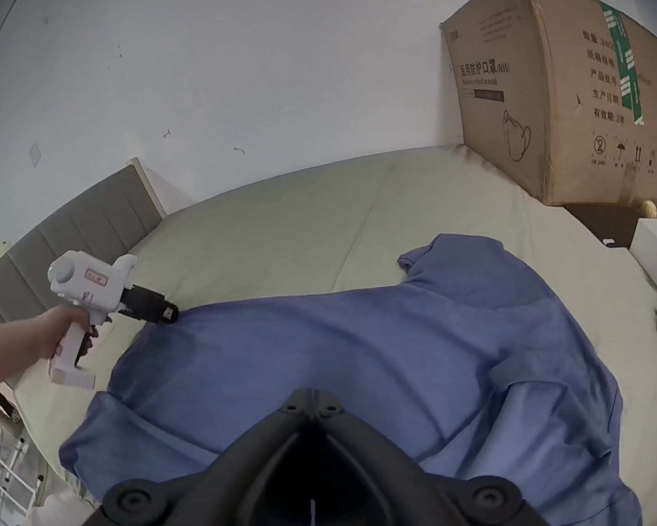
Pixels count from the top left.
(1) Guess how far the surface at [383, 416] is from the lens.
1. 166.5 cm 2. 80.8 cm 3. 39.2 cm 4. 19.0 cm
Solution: 4
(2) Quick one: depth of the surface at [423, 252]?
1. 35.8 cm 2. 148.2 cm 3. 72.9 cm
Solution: 1
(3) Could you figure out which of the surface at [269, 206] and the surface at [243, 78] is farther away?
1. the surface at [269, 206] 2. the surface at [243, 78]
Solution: 2
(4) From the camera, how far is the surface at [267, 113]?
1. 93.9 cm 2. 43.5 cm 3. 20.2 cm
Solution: 1
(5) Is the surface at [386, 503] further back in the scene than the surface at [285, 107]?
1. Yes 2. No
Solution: 2
